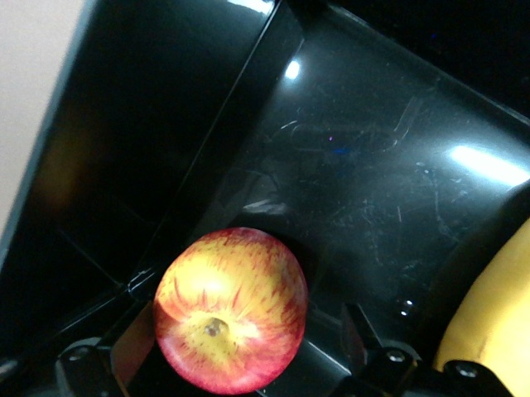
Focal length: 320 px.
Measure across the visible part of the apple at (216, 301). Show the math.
Actual span ≈ 6.8 cm
Opposite edges: (163, 275), (299, 343)
Apparent span = √((299 - 163)² + (343 - 275)²) = 152 px
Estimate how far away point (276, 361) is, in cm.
13.5
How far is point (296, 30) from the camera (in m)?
0.167
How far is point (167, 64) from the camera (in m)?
0.124
